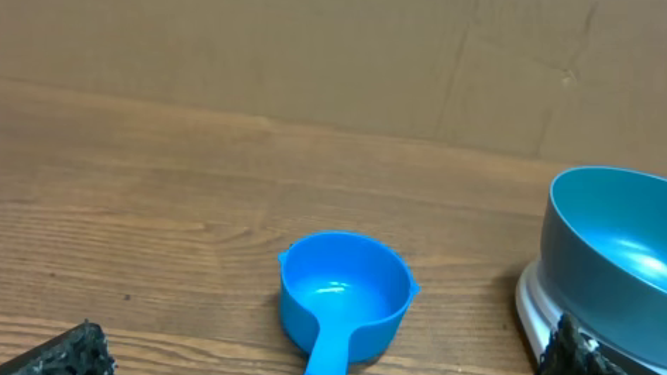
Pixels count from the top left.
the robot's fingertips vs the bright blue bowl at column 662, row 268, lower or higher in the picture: lower
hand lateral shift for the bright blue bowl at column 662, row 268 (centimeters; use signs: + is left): -26
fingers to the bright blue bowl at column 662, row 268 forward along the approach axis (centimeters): 23
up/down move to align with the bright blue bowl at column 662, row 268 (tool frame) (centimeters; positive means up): -15
